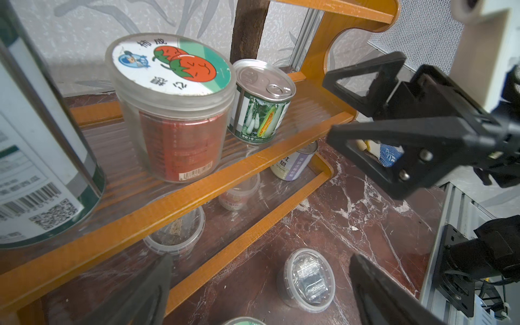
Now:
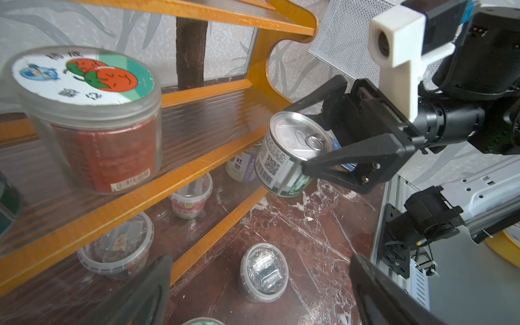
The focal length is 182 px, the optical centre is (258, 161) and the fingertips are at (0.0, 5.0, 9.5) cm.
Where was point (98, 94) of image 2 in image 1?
[183, 84]
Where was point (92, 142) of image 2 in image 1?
[172, 132]
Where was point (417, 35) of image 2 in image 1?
out of view
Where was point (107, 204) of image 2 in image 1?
[174, 193]
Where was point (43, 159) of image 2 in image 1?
[121, 142]
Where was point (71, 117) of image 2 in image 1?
[159, 106]
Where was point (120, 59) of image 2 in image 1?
[198, 47]
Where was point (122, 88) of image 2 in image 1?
[203, 78]
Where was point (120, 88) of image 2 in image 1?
[201, 78]
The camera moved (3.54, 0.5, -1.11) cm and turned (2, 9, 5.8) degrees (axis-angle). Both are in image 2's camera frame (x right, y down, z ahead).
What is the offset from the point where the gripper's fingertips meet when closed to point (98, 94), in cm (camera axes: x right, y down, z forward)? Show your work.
Same point in image 1: (183, 84)
Lens distortion: small
Corrected for the turn = (183, 84) rotated by (-2, -9, -5.8) degrees = (140, 95)
Shift in x = 140 - 98 = 42 px
Pixels from centre = 140 - 258 = -118 px
Depth = (focal length * move right - pixels from centre * move ahead) / shift = (182 * 3.54 - (-118) * (-1.11)) / 42 = (644.28 - 130.98) / 42 = 513.3 / 42 = 12.2 cm
Right of the camera ~ -10.8 cm
Down from the camera ~ -4.2 cm
From the fingertips = (right, down, depth) - fingertips = (-10.8, -4.2, 12.2) - (0.0, 5.0, 9.5) = (-10.8, -9.2, 2.7) cm
If I closed now, would that point be between the fingertips? no
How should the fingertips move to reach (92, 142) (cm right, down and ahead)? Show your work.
Same point in image 1: (172, 132)
Lens distortion: small
Corrected for the turn = (172, 132) rotated by (-2, -9, -5.8) degrees = (132, 147)
Shift in x = 132 - 92 = 40 px
Pixels from centre = 132 - 258 = -126 px
Depth = (focal length * move right - pixels from centre * move ahead) / shift = (182 * 3.54 - (-126) * (-1.11)) / 40 = (644.28 - 139.86) / 40 = 504.42 / 40 = 12.6 cm
Right of the camera ~ -11.6 cm
Down from the camera ~ -1.2 cm
From the fingertips = (right, down, depth) - fingertips = (-11.6, -1.2, 12.6) - (0.0, 5.0, 9.5) = (-11.6, -6.2, 3.1) cm
If I closed now, would that point be between the fingertips? no
